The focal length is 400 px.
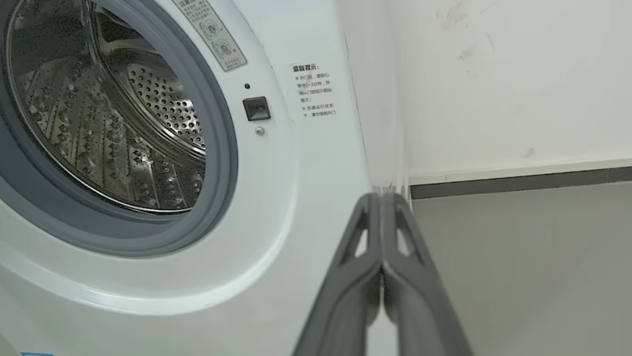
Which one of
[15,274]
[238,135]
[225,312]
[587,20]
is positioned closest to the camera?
[238,135]

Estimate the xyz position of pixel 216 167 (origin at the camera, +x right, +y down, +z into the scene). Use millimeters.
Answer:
(-102, -11, 437)

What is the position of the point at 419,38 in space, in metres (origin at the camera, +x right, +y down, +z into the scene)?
(0.237, -0.321, 0.899)

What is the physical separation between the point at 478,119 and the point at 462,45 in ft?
0.600

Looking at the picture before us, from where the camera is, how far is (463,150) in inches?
39.35

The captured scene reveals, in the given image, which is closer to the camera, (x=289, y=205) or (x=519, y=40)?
(x=289, y=205)

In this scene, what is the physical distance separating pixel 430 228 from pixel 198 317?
0.607 metres

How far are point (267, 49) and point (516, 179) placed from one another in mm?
861

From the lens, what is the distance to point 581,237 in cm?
79.6

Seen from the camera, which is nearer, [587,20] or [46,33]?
[46,33]

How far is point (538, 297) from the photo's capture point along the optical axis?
69.5cm

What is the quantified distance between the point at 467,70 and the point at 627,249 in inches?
20.46

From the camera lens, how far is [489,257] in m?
0.823

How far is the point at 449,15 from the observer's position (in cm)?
86.0

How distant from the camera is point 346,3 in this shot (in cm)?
35.0

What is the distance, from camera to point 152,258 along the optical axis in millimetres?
538

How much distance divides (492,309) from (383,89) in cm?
45.6

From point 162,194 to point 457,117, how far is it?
0.681 m

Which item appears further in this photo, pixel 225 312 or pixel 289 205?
pixel 225 312

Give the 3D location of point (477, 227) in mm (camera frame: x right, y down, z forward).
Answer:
(388, 118, 924)

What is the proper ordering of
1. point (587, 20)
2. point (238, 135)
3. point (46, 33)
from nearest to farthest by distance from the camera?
point (238, 135)
point (46, 33)
point (587, 20)

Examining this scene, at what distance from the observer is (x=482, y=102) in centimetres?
92.8

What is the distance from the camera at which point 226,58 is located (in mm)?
381
